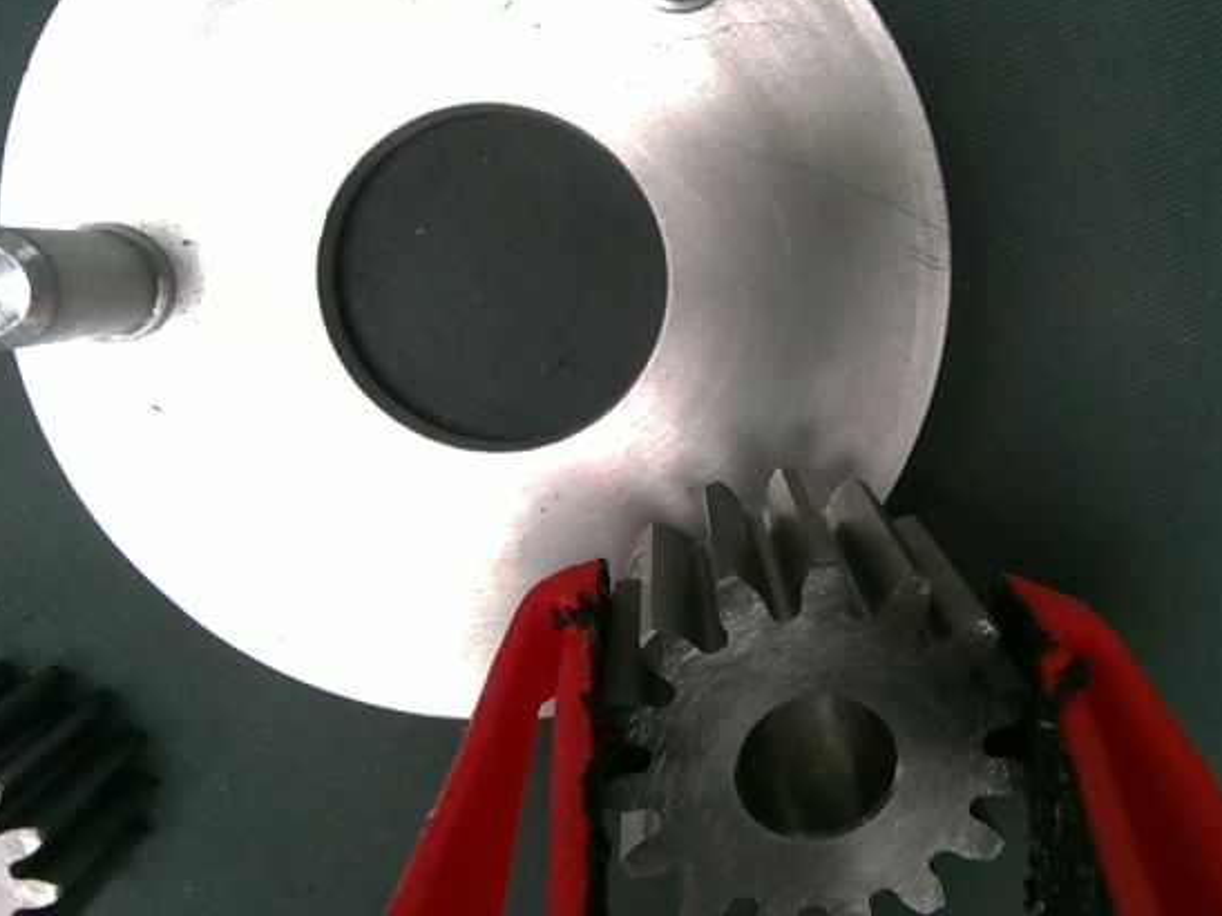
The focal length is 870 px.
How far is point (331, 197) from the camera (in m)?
0.119
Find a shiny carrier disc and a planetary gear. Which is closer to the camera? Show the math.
Shiny carrier disc: at (278, 45), depth ≈ 11.5 cm
Planetary gear: at (816, 738), depth ≈ 8.5 cm
Compare the depths: 8.5 < 11.5
Answer: planetary gear
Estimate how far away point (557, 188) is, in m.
0.127
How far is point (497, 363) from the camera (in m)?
0.131
